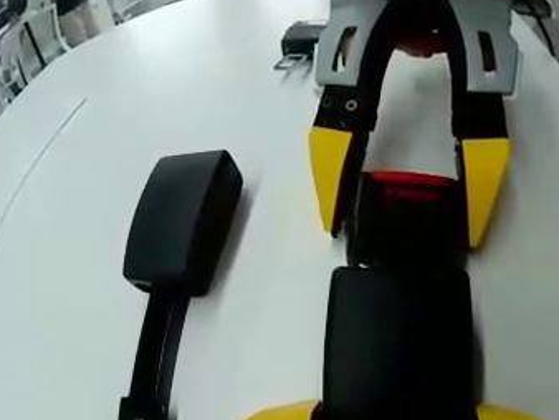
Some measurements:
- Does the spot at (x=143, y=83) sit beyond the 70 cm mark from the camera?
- No
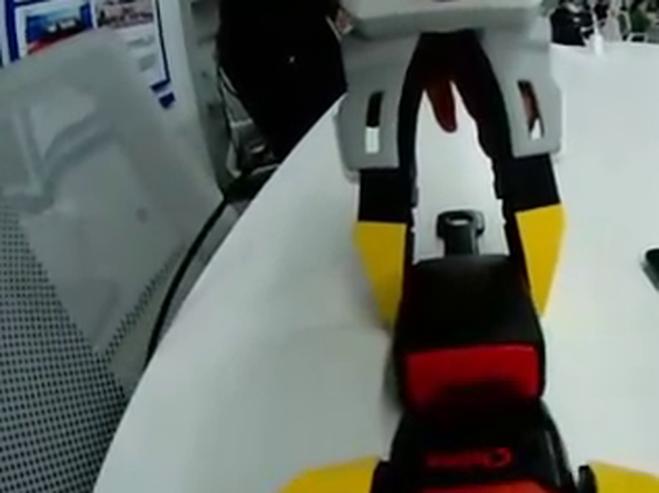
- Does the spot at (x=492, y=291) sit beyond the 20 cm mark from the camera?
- No
